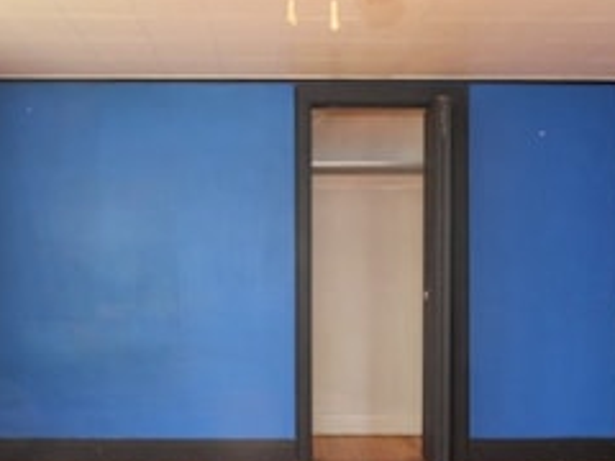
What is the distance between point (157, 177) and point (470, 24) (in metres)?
2.19

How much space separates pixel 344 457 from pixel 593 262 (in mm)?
2159

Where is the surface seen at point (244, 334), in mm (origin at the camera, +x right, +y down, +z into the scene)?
(-435, 718, 4717)

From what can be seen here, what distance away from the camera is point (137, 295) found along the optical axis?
471 centimetres

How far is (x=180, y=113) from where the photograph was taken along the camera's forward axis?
482cm

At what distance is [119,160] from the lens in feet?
15.6

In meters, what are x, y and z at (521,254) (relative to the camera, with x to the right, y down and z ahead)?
(1.44, 0.19, 4.86)

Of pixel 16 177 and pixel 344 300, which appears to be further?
pixel 344 300

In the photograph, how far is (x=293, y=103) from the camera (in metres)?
4.85

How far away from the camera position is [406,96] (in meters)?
4.86

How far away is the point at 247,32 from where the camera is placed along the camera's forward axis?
3.94 meters

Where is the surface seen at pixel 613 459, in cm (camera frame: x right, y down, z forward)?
(205, 156, 470)

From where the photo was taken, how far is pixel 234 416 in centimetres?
465

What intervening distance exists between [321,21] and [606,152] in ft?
7.65

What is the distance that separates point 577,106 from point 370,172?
1591 millimetres

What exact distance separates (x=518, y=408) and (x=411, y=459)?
81cm

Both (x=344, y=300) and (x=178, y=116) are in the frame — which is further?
(x=344, y=300)

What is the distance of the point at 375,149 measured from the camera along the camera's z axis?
5.69 m

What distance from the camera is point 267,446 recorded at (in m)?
4.62

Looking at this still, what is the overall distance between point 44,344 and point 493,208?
3168 millimetres
